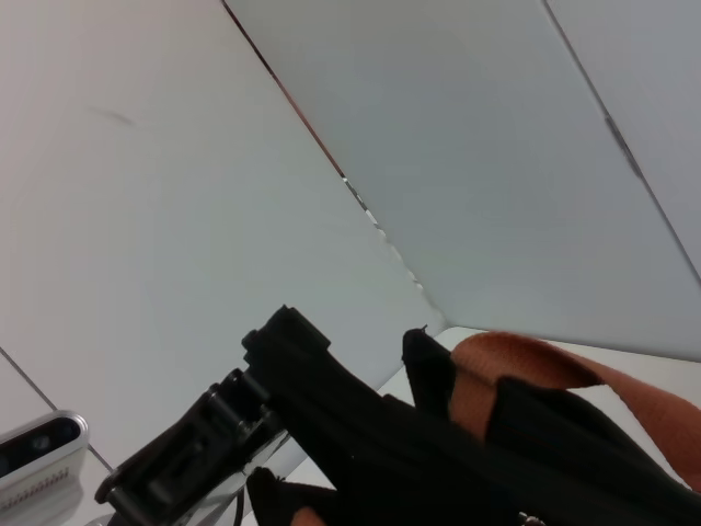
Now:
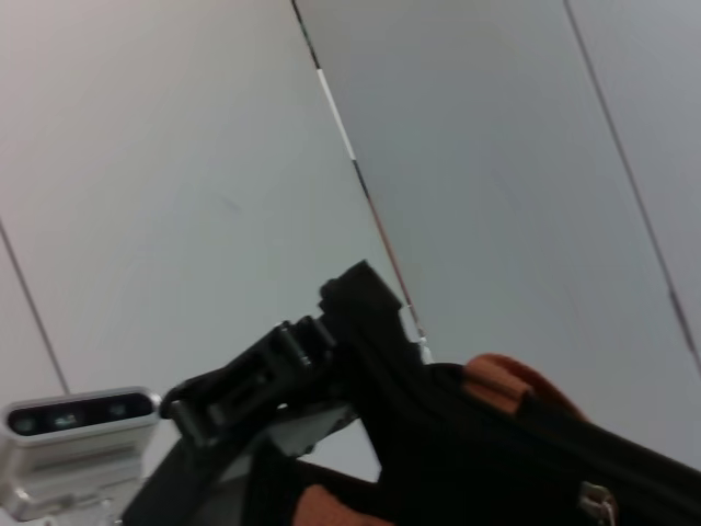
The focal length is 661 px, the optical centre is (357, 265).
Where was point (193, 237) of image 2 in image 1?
[101, 158]
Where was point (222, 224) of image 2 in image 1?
[129, 136]
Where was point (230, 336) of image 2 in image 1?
[174, 255]
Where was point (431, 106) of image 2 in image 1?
out of view
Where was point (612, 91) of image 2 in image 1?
out of view
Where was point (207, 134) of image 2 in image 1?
[81, 37]
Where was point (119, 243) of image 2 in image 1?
[22, 185]
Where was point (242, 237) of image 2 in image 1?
[156, 146]
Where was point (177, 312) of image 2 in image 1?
[110, 244]
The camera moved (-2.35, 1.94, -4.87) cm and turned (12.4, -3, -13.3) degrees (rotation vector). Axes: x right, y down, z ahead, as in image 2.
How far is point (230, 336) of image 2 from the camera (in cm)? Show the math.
Match in image 1: (174, 255)
Lens distortion: small
With the camera's turn undone = (174, 255) rotated by (-12.4, 3, 13.3) degrees = (199, 359)
Shift in x = 199 − 230 = -31 px
Pixels from centre = 199 − 357 = -158 px
Depth = (focal length × move right − pixels from centre × move ahead) / shift = (661 × (-2.35) − (-158) × (-4.87)) / (-31) = (-1553.35 − 769.46) / (-31) = -2322.81 / (-31) = 74.9 cm
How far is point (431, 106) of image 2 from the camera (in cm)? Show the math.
Match in image 1: out of view, so can't triangulate
Estimated depth ≈ 62.1 cm
